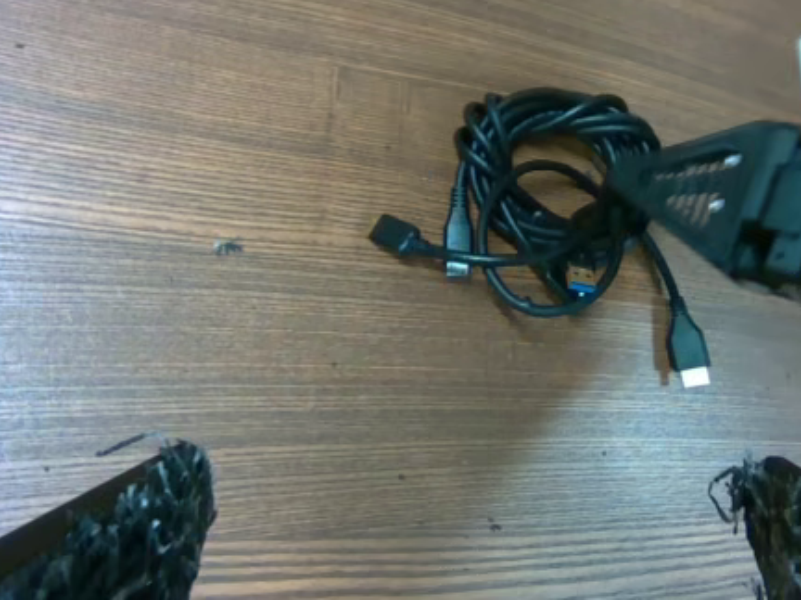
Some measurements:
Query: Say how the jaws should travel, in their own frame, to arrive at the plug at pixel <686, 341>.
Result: 11.6cm to the right; 12.1cm down; 22.6cm forward
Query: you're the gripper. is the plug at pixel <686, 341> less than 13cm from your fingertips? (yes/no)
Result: no
